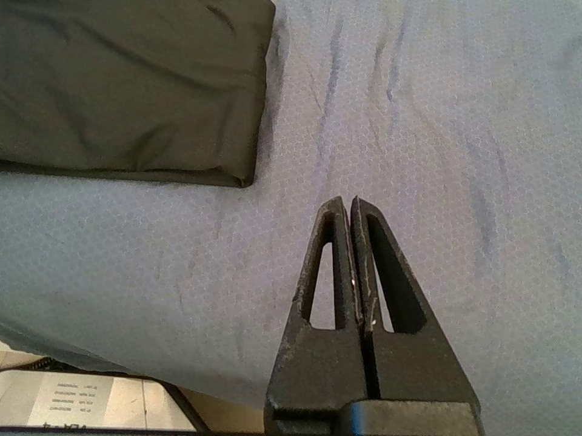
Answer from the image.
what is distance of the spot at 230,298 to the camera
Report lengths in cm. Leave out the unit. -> 30.4
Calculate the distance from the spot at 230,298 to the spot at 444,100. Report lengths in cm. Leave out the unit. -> 25.4
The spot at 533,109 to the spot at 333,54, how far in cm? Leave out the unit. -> 19.2
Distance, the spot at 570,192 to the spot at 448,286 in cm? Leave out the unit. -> 13.4
